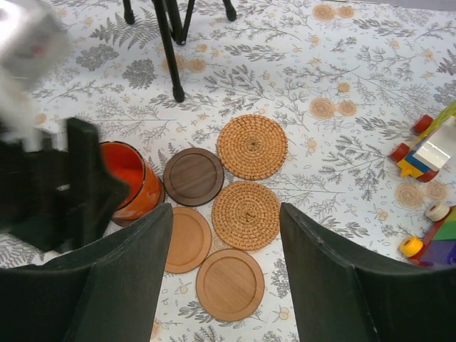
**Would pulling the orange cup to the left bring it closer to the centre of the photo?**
no

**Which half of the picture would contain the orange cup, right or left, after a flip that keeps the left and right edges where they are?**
left

